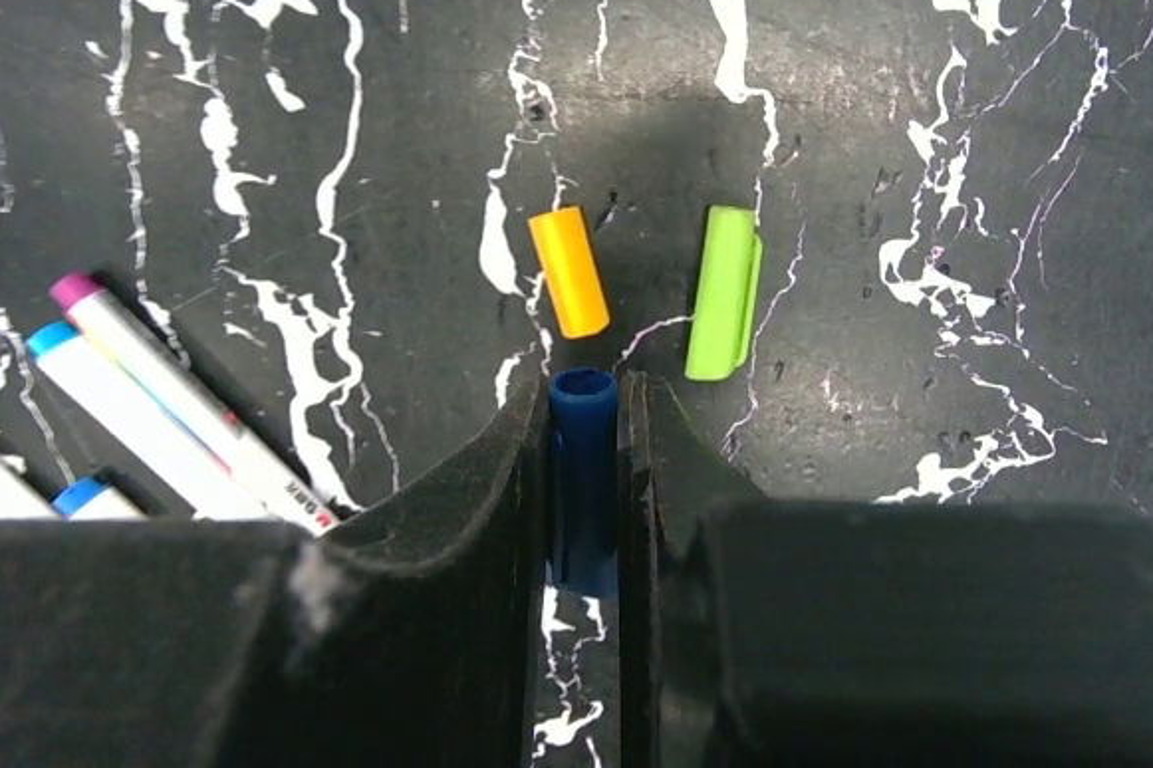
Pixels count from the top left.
How much does the yellow cap measure along its longest side, in mm? Return JSON.
Answer:
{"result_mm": 30}
Compute the norm of the vector from the white marker at (106, 391) to the yellow cap at (560, 237). Use mm. Return JSON.
Answer:
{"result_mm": 123}
I'm wondering whether the yellow cap is less wide than 24 millimeters. Return JSON.
Answer:
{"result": true}
